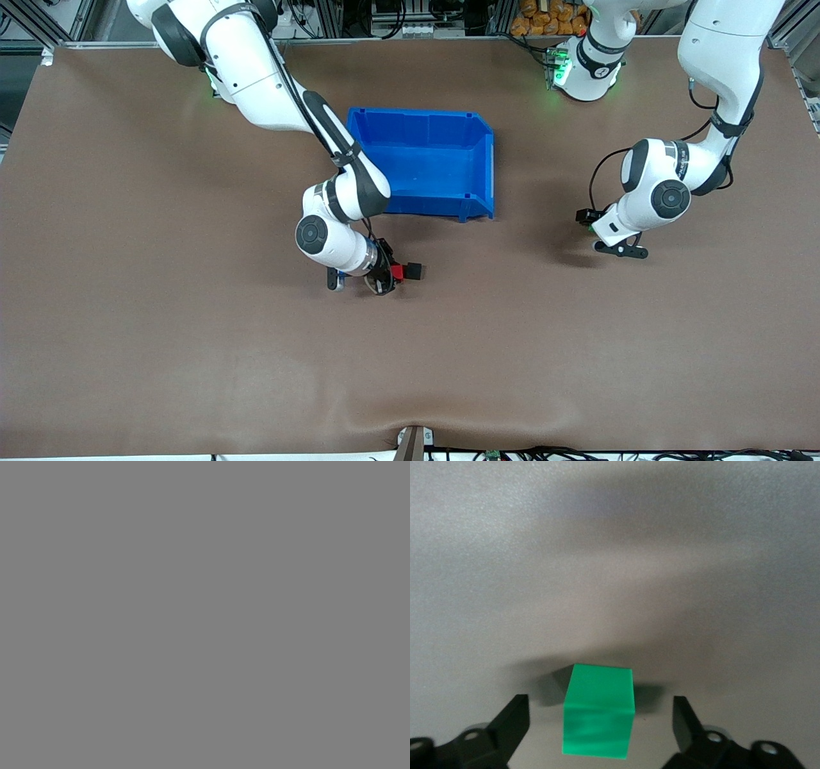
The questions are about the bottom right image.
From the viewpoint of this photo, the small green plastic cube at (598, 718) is 11.8 cm away.
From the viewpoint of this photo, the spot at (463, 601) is 12.8 cm away.
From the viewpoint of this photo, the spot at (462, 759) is 8.5 cm away.
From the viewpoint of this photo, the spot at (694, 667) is 14.2 cm away.
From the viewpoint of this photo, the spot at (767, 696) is 15.0 cm away.
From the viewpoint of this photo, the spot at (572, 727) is 12.0 cm away.
